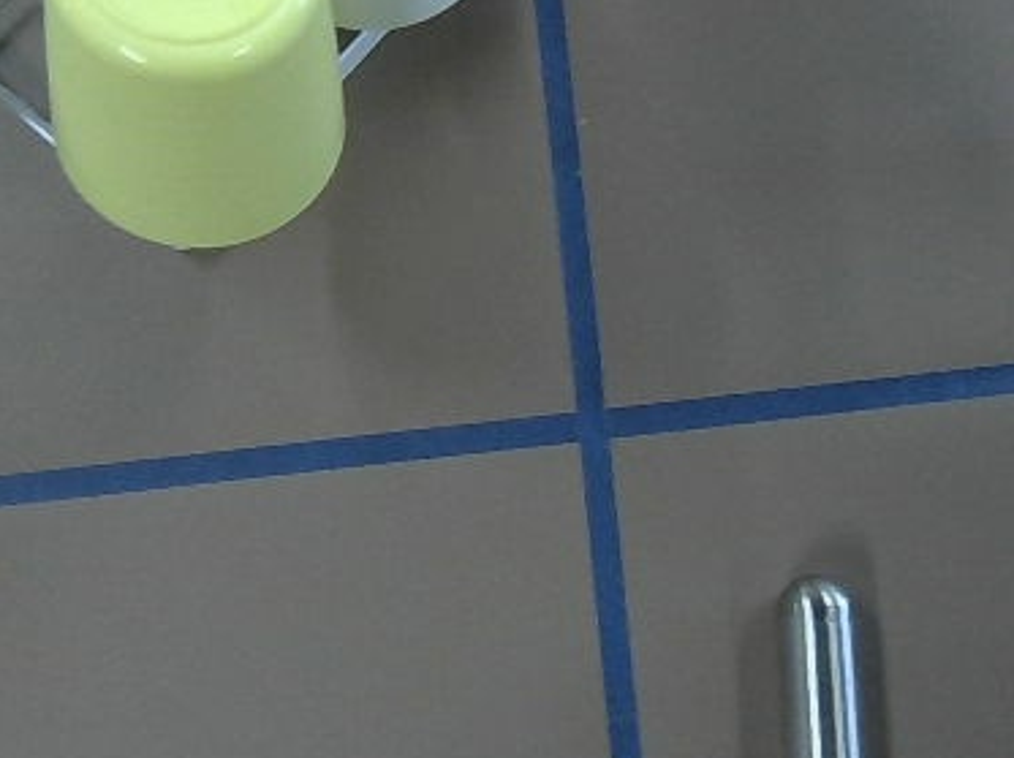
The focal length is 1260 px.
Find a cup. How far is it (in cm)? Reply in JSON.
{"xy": [194, 77], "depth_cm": 26.5}
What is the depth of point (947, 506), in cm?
40.9
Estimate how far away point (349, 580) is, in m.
0.405
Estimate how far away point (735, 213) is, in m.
0.418
